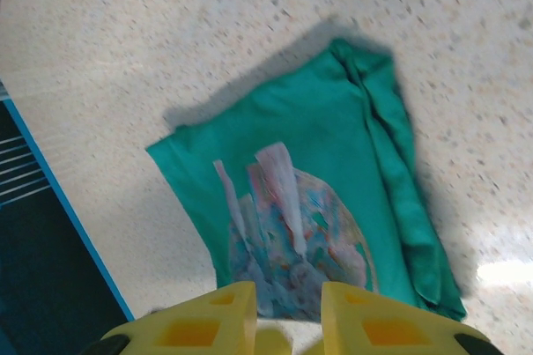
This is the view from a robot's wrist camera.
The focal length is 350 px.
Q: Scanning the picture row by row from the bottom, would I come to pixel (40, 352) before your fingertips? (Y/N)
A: Y.
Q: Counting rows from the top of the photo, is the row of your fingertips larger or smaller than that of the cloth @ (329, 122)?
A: The row number is larger for the fingertips.
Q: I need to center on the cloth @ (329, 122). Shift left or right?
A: Right, as far as I can tell.
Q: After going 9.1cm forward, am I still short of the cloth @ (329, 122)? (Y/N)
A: Y
